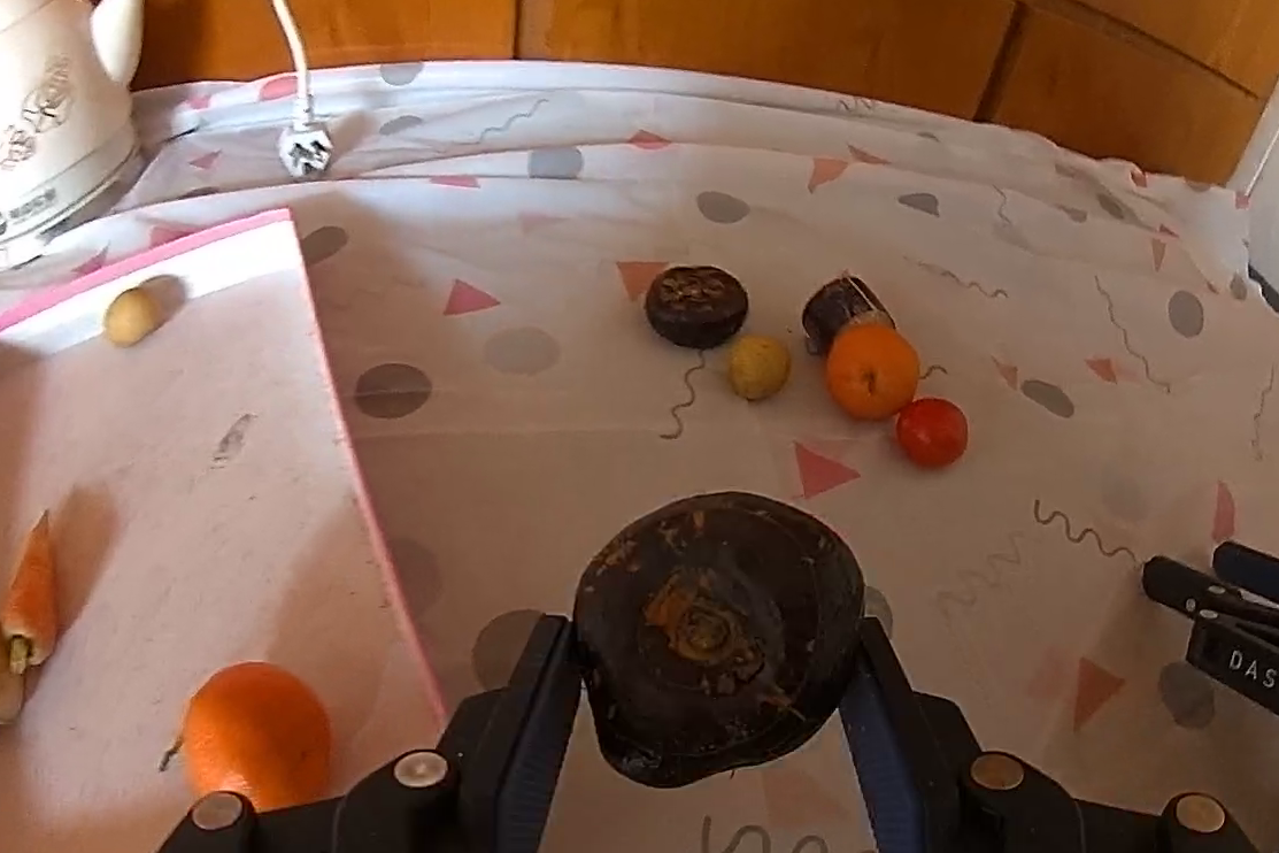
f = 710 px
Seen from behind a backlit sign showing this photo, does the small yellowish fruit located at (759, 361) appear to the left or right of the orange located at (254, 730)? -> left
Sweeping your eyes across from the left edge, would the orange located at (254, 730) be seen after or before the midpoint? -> before
